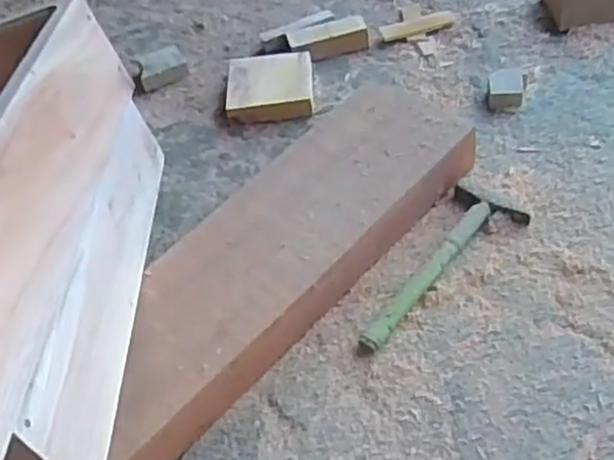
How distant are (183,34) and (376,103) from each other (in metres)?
0.416

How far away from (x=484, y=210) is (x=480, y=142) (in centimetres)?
12.5

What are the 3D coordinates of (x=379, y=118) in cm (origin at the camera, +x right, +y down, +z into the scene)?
(8.5, -12.6, 82.3)

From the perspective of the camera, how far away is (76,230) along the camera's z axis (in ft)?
2.041

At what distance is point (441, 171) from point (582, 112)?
0.720 ft

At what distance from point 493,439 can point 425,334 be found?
12.8cm

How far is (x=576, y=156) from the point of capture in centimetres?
81.6

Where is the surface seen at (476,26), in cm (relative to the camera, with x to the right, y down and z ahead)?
(24.3, -28.6, 101.6)

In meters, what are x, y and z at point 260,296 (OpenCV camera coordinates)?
(-0.043, 0.066, 0.691)

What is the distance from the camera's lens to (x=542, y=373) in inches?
25.59

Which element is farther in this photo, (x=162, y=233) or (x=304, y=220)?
(x=162, y=233)

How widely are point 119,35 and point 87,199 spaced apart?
1.853 ft

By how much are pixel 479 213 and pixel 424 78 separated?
0.271 metres

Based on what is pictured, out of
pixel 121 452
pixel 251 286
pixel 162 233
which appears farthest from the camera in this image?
pixel 162 233

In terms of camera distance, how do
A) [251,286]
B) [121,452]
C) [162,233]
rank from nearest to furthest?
1. [121,452]
2. [251,286]
3. [162,233]

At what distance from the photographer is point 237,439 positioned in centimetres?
66.6

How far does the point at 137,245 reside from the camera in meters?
0.754

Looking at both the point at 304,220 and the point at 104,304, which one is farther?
the point at 304,220

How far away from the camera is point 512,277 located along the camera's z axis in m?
0.728

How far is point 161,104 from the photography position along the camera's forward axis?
103.0 cm

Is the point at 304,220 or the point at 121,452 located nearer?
the point at 121,452

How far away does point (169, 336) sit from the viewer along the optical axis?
68.2 centimetres

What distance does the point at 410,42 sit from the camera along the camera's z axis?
1022mm
